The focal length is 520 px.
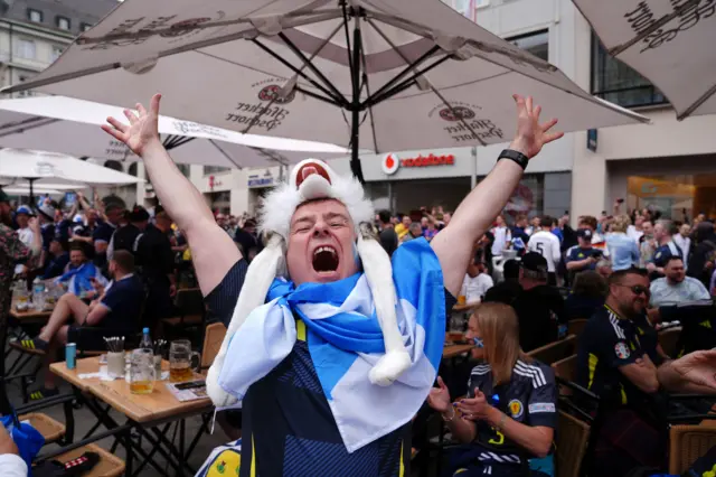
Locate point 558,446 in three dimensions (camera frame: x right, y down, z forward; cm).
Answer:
(105, 108, 271)

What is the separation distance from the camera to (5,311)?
2650mm

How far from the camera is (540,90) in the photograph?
4016mm

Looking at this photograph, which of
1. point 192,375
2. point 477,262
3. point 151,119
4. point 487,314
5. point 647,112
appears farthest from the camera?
point 647,112

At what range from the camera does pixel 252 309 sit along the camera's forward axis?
4.95ft

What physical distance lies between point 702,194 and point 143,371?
1468cm

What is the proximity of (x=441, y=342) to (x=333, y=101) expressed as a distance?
2957 millimetres

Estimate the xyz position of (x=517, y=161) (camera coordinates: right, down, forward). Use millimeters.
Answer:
(525, -252, 1711)

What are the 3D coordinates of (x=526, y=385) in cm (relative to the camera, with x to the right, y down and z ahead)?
(82, 71, 252)

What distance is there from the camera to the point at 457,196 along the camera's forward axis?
730 inches

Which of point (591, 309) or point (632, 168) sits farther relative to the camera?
point (632, 168)

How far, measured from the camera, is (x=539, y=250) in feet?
28.8

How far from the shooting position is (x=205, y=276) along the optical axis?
163 cm

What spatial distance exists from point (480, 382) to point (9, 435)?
2093 mm

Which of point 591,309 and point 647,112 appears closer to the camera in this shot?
point 591,309

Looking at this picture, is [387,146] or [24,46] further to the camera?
[24,46]

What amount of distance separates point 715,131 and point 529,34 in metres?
5.67

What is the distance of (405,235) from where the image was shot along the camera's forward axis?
8.89m

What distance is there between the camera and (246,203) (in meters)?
26.7

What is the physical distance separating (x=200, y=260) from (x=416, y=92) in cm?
347

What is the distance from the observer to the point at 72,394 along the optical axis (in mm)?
3256

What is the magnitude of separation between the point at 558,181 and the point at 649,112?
111 inches

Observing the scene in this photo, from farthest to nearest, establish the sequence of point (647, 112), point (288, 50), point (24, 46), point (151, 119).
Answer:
point (24, 46) → point (647, 112) → point (288, 50) → point (151, 119)
